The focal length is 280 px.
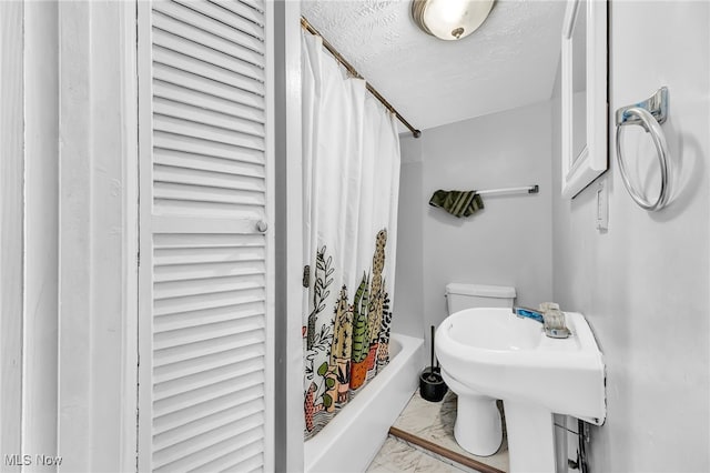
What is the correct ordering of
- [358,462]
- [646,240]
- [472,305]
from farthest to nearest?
[472,305] > [358,462] > [646,240]

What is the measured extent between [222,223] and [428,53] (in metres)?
1.29

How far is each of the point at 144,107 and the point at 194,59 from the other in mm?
145

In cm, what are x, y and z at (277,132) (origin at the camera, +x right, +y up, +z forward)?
(-17, 23, 62)

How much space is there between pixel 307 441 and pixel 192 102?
117 cm

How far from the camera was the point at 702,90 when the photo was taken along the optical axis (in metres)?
0.33

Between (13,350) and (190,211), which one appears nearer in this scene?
(13,350)

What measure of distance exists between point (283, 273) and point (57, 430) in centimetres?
38

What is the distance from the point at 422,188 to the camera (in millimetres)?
2174

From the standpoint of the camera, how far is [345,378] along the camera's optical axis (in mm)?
1329

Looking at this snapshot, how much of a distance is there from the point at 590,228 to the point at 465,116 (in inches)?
54.8

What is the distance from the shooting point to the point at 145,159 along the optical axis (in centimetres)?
45

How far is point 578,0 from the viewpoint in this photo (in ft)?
2.90

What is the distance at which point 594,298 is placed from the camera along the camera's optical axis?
0.82m

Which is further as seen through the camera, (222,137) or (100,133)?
(222,137)

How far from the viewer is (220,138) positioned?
54 centimetres

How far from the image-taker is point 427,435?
1450 millimetres

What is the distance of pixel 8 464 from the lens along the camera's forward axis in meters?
0.36

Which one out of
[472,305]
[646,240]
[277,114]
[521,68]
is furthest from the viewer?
[472,305]

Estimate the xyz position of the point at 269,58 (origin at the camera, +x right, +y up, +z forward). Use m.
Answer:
(-0.18, 0.38, 0.59)

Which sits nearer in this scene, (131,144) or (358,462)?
(131,144)

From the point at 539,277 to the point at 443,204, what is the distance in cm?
77

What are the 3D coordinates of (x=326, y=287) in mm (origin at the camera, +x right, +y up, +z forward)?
(-121, -216, 1205)
